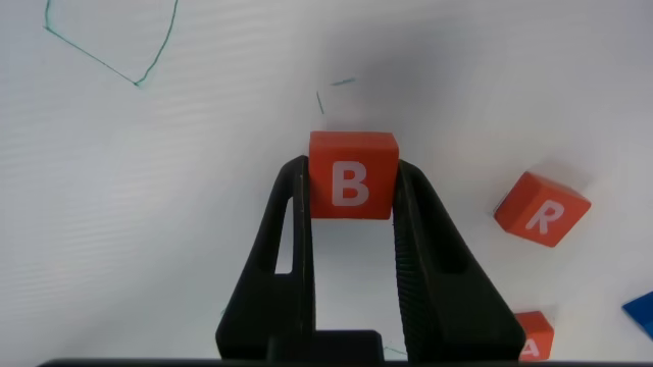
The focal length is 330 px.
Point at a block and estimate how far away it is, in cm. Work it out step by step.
Position in the image: (352, 157)
Edges: (310, 175), (395, 175)
Apparent span = 395 - 310 = 85 px
True span: about 2.9 cm
Depth = focal length * true span / apparent span = 330 * 2.9 / 85 = 11.3 cm
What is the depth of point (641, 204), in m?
0.17
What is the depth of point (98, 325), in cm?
21.7
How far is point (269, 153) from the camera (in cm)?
16.0
